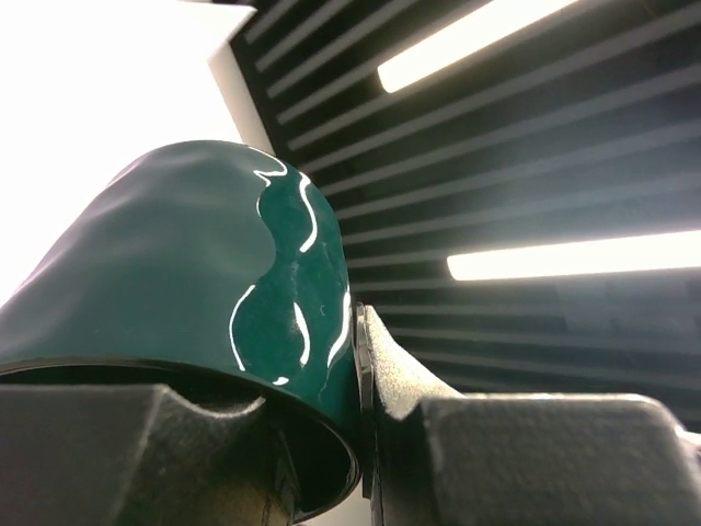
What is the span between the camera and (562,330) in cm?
254.6

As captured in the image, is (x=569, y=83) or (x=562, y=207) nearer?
(x=569, y=83)

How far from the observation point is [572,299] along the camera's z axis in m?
2.420

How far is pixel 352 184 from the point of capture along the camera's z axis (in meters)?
3.188

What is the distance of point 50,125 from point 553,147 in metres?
2.092

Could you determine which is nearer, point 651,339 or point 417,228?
point 651,339

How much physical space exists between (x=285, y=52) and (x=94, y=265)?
3.234 m

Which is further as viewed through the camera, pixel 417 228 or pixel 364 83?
pixel 417 228

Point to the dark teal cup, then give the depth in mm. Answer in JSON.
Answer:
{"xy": [208, 274], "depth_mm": 86}

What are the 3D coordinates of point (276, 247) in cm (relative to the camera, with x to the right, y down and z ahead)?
(-1.9, -0.5, 10.1)

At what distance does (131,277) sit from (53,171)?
0.719m

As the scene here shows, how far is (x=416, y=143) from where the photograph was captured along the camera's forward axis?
2.646 meters

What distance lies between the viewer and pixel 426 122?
2.495 m

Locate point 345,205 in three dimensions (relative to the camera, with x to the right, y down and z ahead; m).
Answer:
(-0.095, -0.482, 3.383)

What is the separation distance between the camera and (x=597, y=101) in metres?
1.863

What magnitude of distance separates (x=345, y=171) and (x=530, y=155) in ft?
4.623

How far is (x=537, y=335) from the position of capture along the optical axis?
8.790ft

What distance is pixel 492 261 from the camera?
2.530 metres
